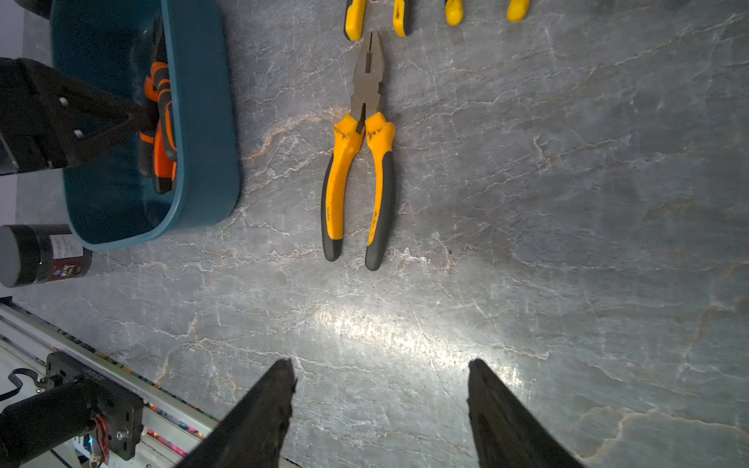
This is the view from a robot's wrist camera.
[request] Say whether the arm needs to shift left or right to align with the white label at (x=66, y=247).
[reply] Going by the photo, left.
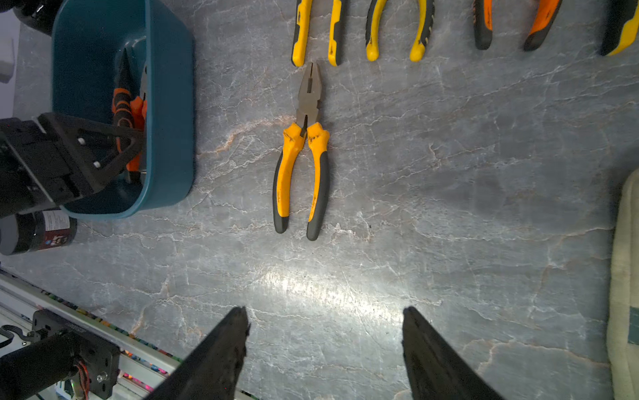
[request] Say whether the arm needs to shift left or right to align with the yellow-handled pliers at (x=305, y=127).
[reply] Going by the photo, left.
